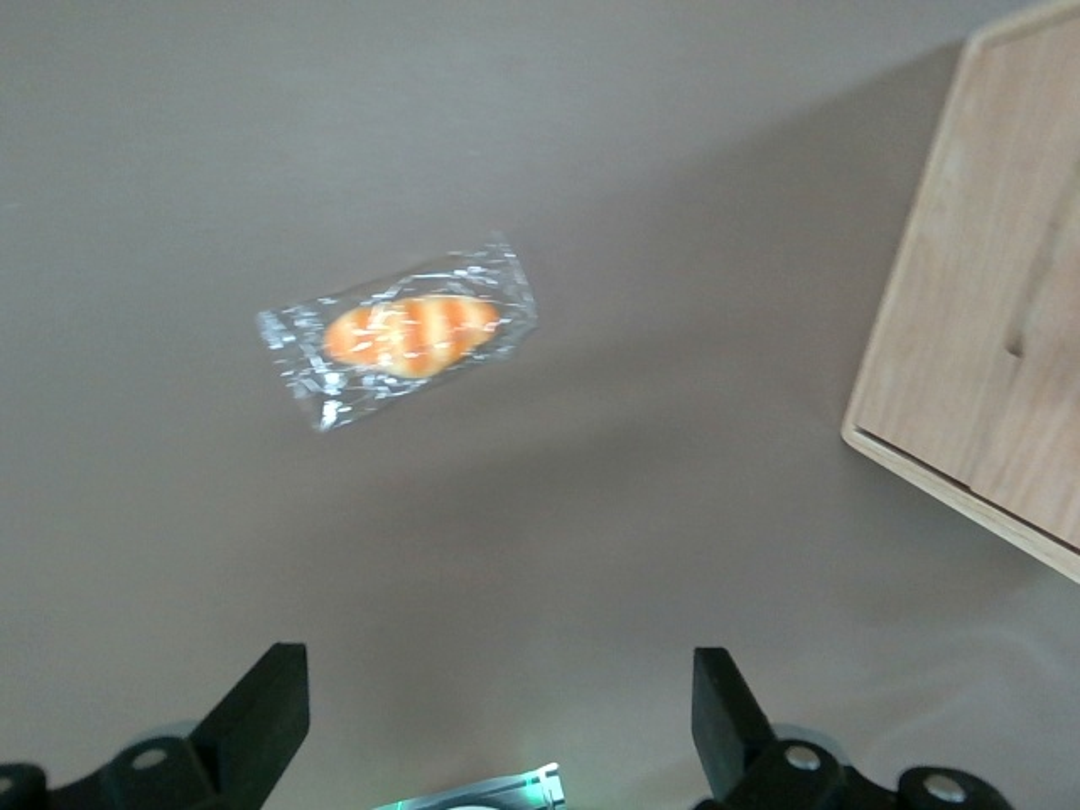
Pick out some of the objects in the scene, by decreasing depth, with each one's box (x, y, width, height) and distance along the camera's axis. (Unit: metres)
plastic wrapped bread: [258, 243, 279, 187], 0.494 m
wooden box: [844, 0, 236, 580], 0.438 m

